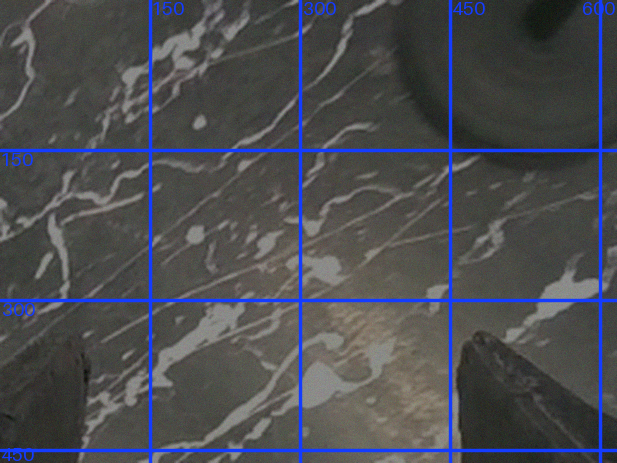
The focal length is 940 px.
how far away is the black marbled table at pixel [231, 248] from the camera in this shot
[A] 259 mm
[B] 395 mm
[B]
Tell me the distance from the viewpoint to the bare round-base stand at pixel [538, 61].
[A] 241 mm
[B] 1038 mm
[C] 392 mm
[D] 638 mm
[C]
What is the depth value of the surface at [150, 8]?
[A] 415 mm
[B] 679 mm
[A]
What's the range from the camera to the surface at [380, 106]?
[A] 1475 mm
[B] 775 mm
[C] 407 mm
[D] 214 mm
[C]
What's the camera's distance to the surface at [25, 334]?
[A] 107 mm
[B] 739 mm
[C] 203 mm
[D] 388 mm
[D]
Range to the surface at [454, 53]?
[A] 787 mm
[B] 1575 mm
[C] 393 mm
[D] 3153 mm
[C]
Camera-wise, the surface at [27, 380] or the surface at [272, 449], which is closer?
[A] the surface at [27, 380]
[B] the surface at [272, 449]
[A]
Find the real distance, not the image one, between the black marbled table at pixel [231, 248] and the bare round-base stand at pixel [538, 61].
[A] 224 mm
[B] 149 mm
[B]
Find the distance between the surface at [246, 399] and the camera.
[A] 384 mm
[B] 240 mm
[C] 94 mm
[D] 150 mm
[A]
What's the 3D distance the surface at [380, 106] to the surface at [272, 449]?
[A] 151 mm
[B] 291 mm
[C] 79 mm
[A]
